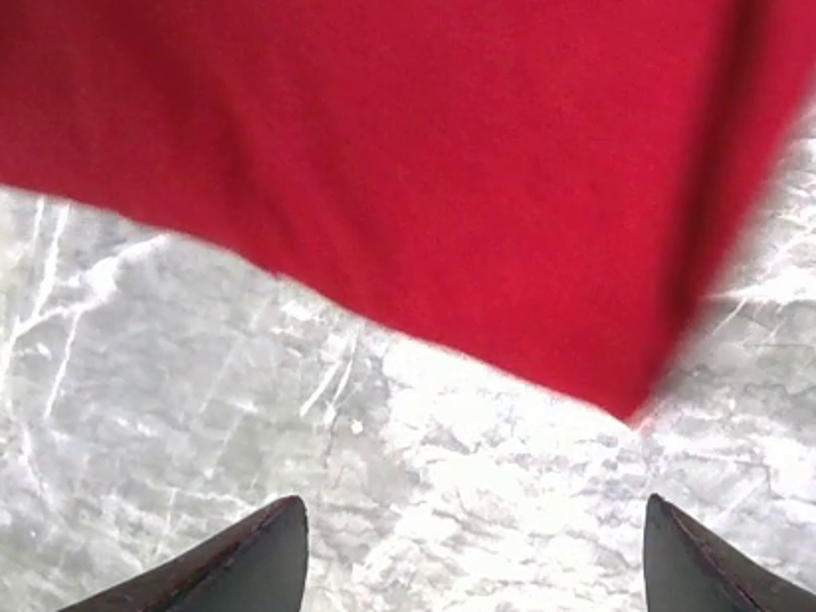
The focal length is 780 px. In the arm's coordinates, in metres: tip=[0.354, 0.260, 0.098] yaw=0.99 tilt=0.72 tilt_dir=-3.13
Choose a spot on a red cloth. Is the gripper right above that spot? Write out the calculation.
Red cloth: at (508, 151)
Spot straight below the gripper: (609, 410)
Offset right in the picture ≈ -0.027 m
Offset up in the picture ≈ 0.068 m
Picture right, in the arm's axes = (cos(yaw), sin(yaw)) = (cos(0.99), sin(0.99)) = (0.549, 0.836)
Picture up, in the arm's axes = (-sin(yaw), cos(yaw)) = (-0.836, 0.549)
Move = offset right × picture right + offset up × picture up = -0.027 × (0.549, 0.836) + 0.068 × (-0.836, 0.549) = (-0.072, 0.015) m
Target = tip + move = (0.354, 0.260) + (-0.072, 0.015) = (0.282, 0.275) m
Length of the move = √((-0.072)² + 0.015²) = 0.074 m
Lined up (within 0.02 m)? 0.074 ≥ 0.02, so no
